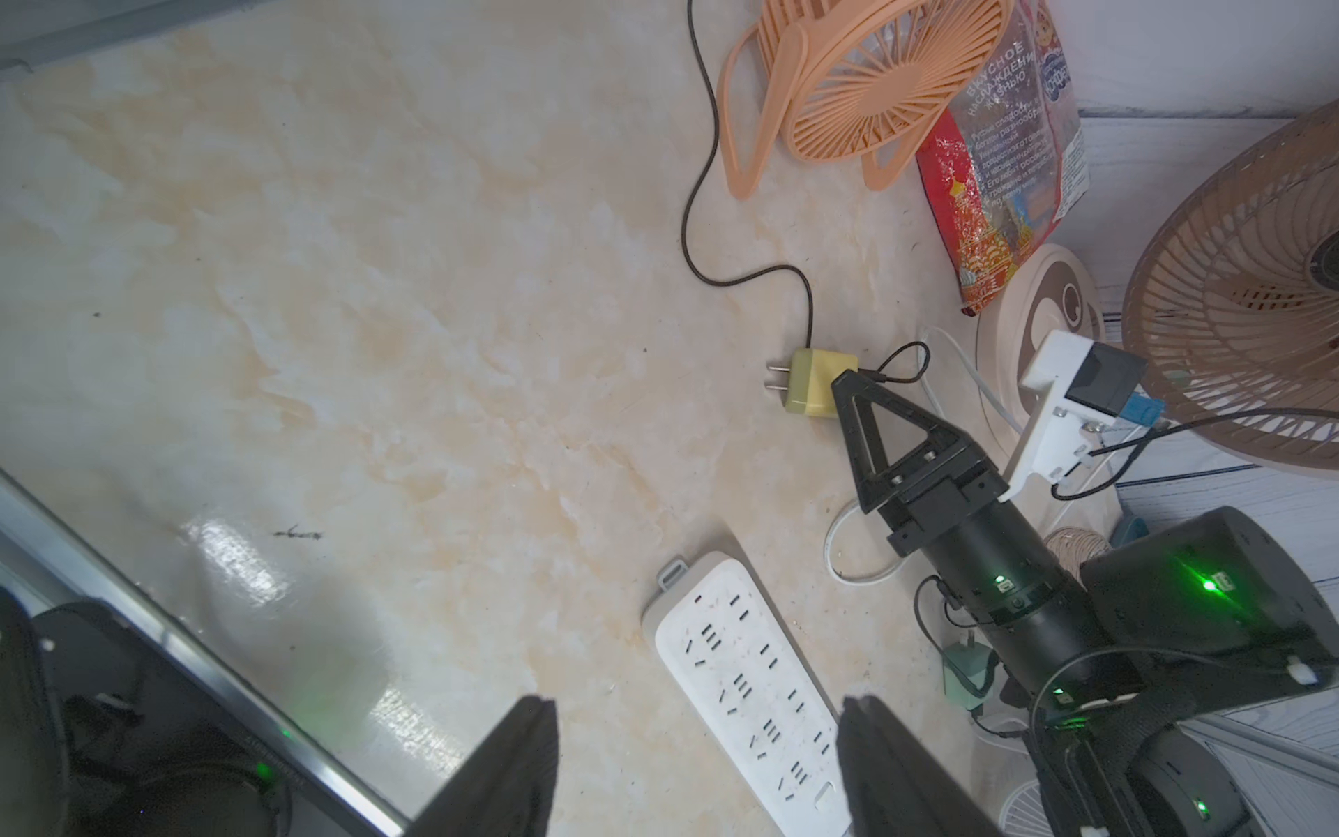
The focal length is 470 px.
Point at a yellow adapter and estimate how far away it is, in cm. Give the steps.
Location: (812, 381)
Endpoints: (806, 415), (816, 349)
Span in pixels = √((816 - 806)² + (415 - 349)²) = 67 px
Actual span ≈ 4.3 cm
Distance = focal length · actual span / span in pixels = 470 · 4.3 / 67 = 30.2 cm
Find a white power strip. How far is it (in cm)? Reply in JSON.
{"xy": [754, 697], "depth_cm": 30.9}
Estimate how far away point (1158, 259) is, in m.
0.37
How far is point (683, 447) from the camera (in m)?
0.31
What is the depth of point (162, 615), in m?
0.19
